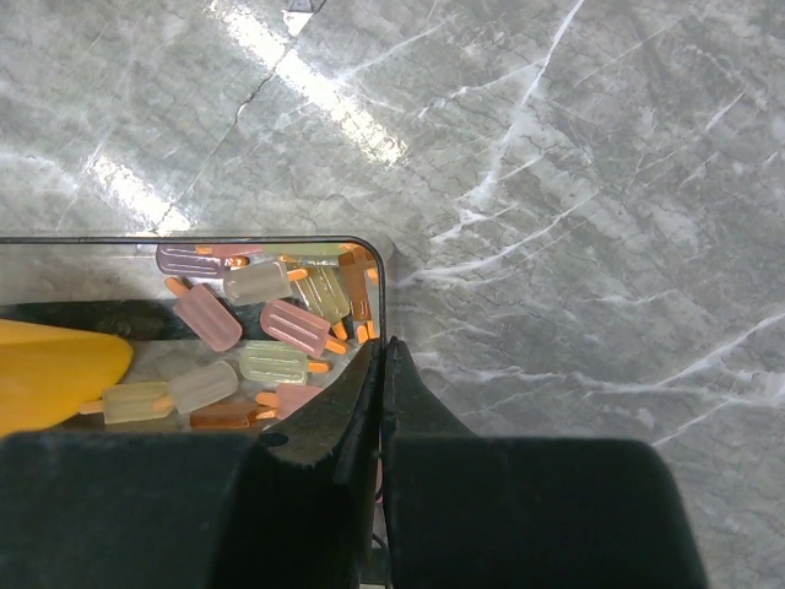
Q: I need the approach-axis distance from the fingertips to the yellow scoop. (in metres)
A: 0.008 m
